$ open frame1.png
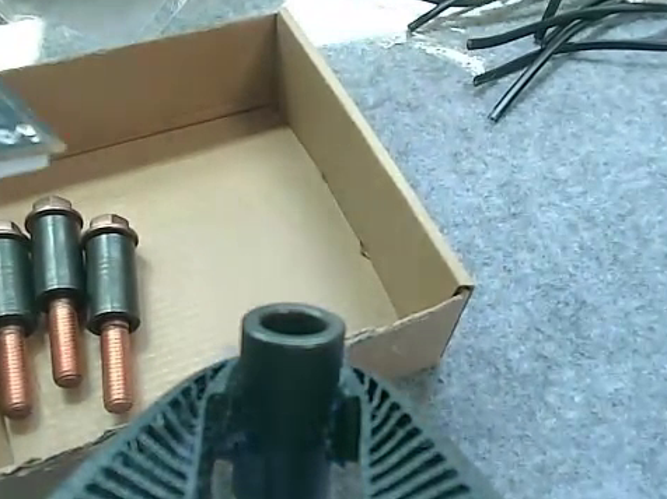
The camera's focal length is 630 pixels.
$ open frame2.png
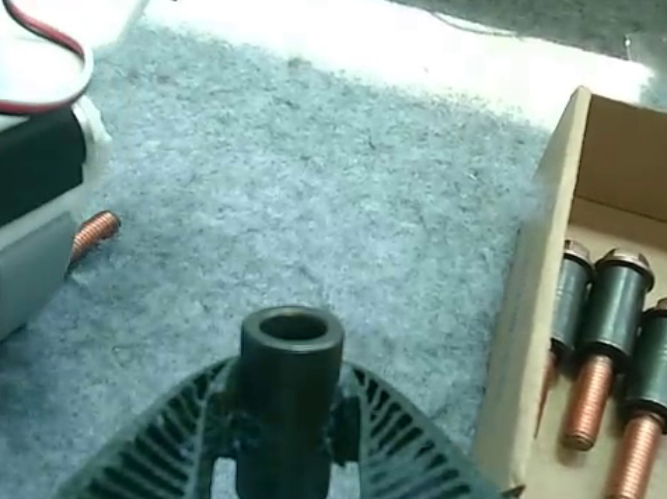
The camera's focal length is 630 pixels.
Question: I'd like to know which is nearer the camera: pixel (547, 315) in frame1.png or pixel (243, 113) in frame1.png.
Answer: Pixel (547, 315) in frame1.png

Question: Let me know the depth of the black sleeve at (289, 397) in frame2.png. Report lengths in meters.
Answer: 0.109 metres

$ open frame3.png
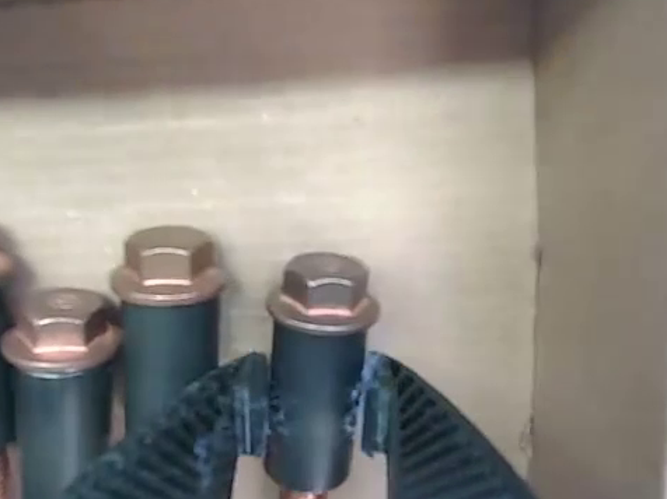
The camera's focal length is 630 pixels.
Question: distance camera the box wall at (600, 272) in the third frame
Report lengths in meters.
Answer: 0.107 metres

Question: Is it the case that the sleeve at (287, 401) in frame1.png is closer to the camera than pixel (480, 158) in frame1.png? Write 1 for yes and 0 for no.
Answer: 1

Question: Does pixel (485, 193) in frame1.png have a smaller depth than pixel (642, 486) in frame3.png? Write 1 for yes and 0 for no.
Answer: 0

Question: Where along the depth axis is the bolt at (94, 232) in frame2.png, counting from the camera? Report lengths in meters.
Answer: 0.223 metres

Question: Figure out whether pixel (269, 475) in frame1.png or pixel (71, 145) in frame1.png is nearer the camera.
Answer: Pixel (269, 475) in frame1.png

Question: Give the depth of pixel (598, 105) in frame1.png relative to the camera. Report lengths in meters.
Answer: 0.323 metres

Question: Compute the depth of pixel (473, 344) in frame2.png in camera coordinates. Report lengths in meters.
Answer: 0.217 metres

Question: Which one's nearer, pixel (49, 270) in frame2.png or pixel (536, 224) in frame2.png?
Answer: Pixel (49, 270) in frame2.png

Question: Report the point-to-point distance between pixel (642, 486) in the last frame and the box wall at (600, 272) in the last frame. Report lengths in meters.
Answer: 0.034 metres

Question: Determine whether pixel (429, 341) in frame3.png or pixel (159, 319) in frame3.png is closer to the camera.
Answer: Pixel (159, 319) in frame3.png

